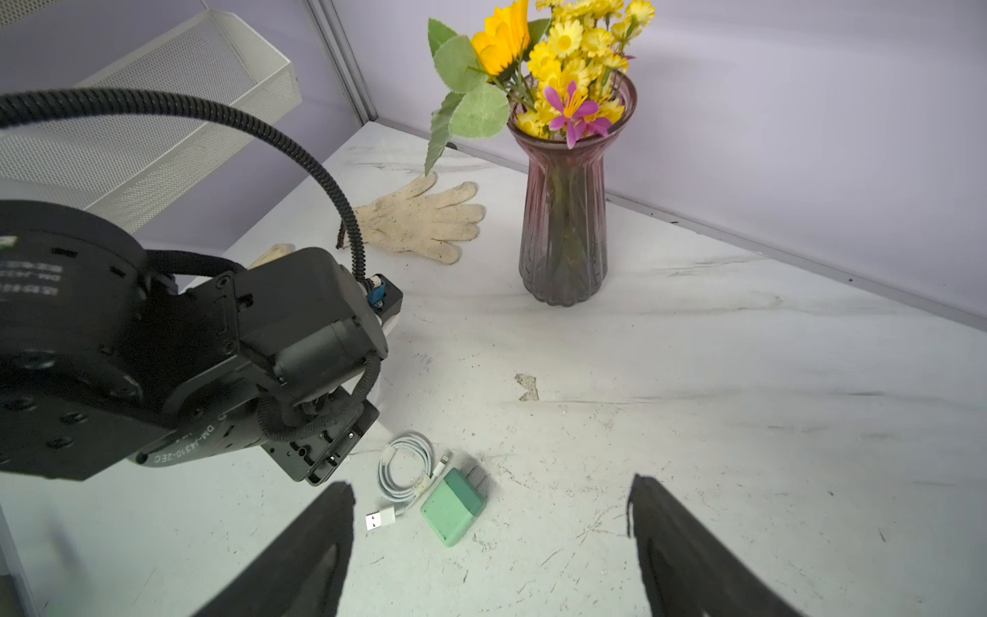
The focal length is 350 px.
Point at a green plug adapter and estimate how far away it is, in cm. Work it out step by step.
Pixel: (454, 504)
Edge pixels: (432, 492), (472, 522)
Apparent span = √((472 − 432)² + (522 − 492)²) = 50 px
True span ≈ 4.2 cm
Depth = focal length × true span / apparent span = 350 × 4.2 / 50 = 29.4 cm
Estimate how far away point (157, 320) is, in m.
0.154
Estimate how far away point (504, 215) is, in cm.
50.7
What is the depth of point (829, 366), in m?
0.340
